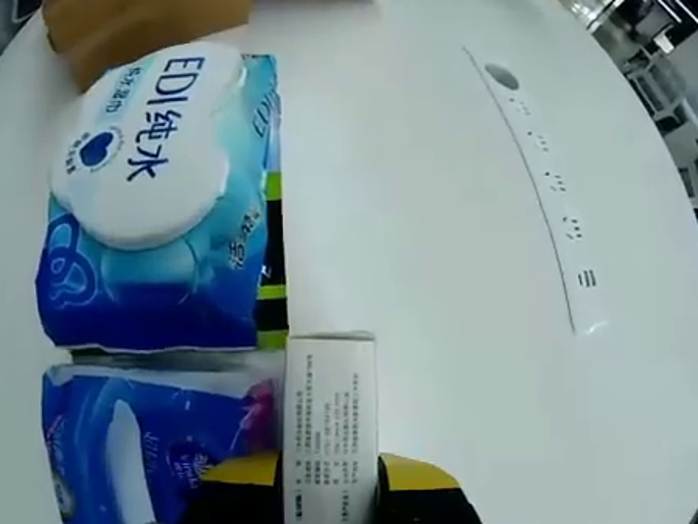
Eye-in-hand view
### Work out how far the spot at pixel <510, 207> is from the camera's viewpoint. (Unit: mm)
212 mm.

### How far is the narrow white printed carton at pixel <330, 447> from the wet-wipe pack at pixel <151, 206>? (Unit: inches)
About 3.5 in, straight-line.

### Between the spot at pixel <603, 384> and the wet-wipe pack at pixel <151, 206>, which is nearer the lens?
The wet-wipe pack at pixel <151, 206> is nearer.

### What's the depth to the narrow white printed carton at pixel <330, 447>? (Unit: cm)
That's 8.2 cm.

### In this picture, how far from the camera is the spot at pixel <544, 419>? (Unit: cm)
16.9 cm from the camera.

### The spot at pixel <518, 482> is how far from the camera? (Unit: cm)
Depth: 15.2 cm.

